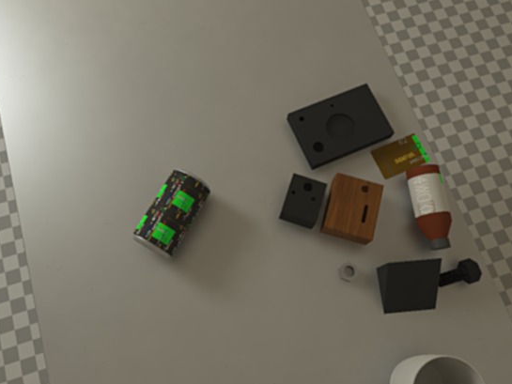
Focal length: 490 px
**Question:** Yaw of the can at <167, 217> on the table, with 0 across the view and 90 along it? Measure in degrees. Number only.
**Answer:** 62

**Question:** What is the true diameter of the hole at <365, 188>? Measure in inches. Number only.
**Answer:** 0.5

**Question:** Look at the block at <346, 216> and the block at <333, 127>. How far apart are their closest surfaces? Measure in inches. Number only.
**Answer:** 1.1

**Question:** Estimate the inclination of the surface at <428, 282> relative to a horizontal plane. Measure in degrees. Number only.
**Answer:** 41

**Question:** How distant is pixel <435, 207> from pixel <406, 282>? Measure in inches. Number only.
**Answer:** 4.7

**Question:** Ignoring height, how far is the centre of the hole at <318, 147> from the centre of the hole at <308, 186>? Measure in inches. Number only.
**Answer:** 3.0

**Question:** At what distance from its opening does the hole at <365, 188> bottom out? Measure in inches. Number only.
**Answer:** 0.3

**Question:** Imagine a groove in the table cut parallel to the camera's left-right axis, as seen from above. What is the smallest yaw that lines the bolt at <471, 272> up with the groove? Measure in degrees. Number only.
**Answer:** 17

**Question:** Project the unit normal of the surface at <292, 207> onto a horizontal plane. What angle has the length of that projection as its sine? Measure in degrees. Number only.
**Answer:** 0

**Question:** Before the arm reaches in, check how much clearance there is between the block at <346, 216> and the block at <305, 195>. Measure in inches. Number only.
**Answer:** 0.4

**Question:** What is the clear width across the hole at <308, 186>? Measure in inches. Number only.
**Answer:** 0.6

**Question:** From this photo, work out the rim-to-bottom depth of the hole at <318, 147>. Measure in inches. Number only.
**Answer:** 0.5

